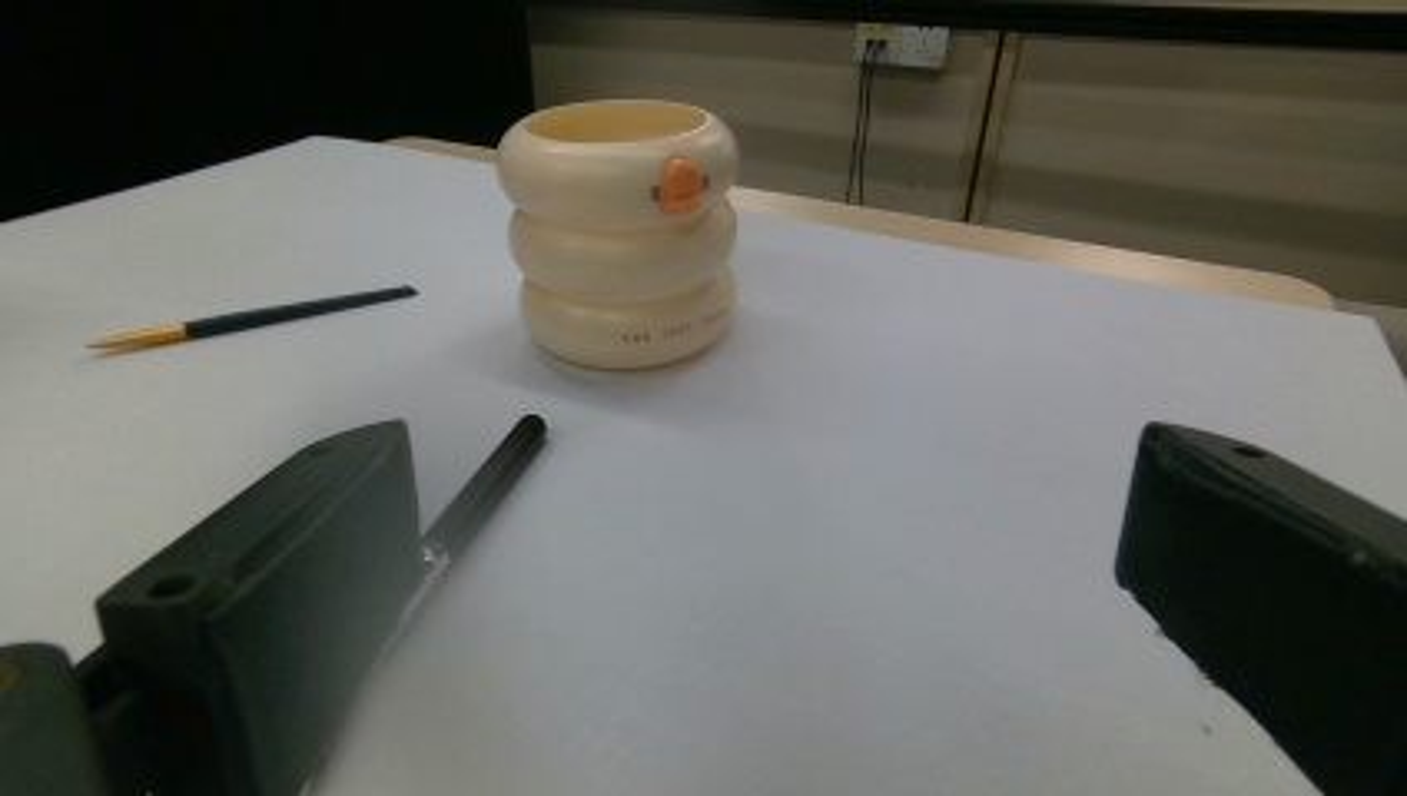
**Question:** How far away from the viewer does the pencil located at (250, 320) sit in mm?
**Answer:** around 359 millimeters

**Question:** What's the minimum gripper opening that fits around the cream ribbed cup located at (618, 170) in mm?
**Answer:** around 94 millimeters

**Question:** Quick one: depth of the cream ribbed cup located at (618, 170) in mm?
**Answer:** around 269 millimeters

